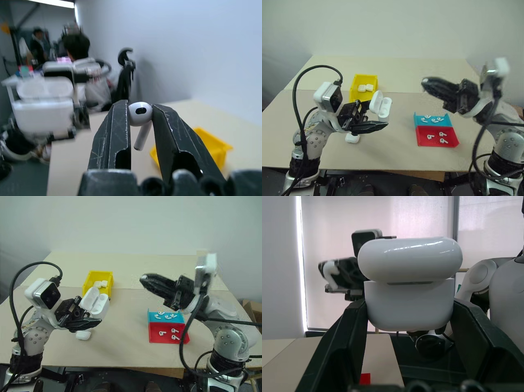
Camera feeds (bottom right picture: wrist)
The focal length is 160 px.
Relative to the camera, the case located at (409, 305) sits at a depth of 8.9 centimeters.
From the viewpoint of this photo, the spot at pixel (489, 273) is 29.2 centimeters away.
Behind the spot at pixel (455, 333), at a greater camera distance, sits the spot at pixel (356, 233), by 13.7 centimeters.
